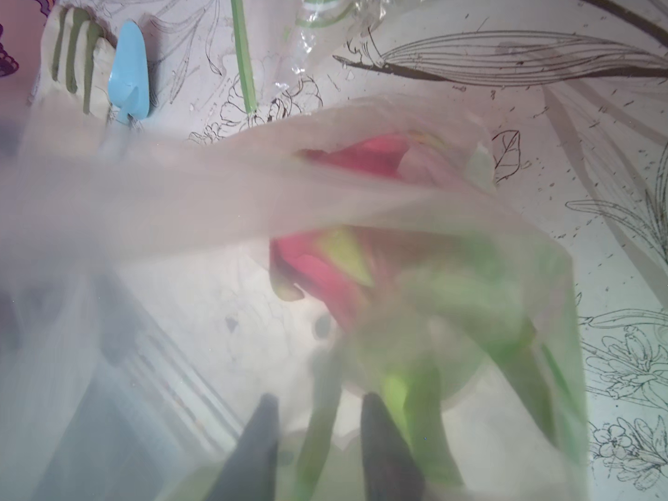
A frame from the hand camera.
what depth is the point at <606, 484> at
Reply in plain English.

Estimated at 229 millimeters.

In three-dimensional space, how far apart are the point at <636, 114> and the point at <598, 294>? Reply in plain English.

Just about 109 millimeters.

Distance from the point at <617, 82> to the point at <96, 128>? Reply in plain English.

About 502 millimeters, straight-line.

